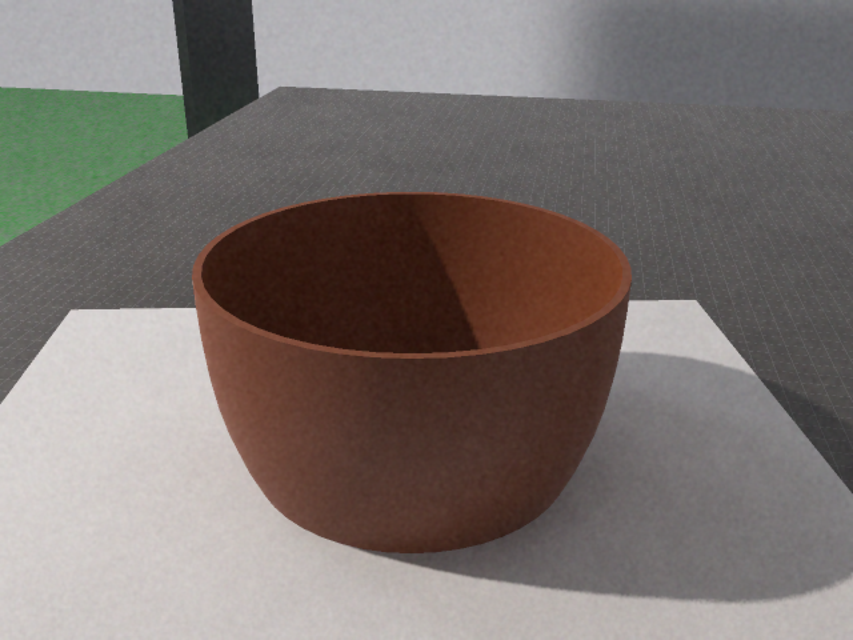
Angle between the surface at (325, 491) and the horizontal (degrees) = 77
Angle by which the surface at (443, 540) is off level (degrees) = 68
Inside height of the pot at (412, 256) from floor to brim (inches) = 3.6
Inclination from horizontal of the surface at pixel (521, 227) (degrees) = 89
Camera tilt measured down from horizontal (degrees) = 26
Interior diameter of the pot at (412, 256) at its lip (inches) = 6.6
